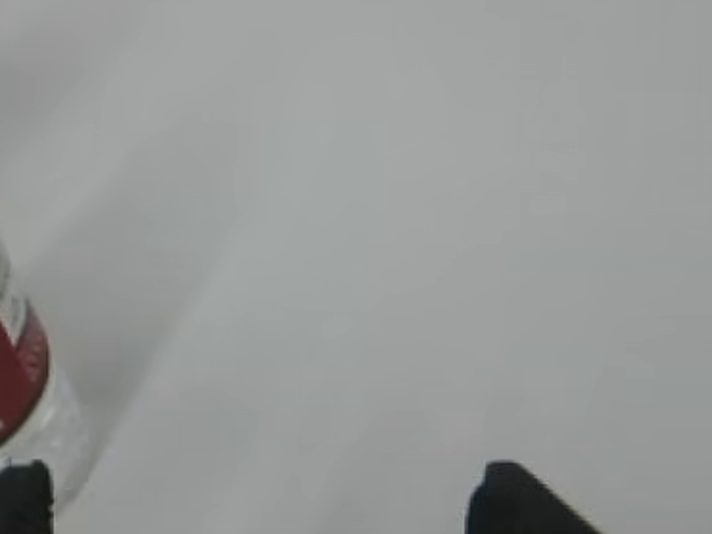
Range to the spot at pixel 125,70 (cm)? 40.3 centimeters
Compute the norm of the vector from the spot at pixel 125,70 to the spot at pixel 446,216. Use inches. 6.7 inches
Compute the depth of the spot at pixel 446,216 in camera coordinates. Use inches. 12.5 inches
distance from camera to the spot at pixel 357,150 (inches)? 13.7 inches
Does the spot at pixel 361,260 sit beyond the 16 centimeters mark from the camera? yes
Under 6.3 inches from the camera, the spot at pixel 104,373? no
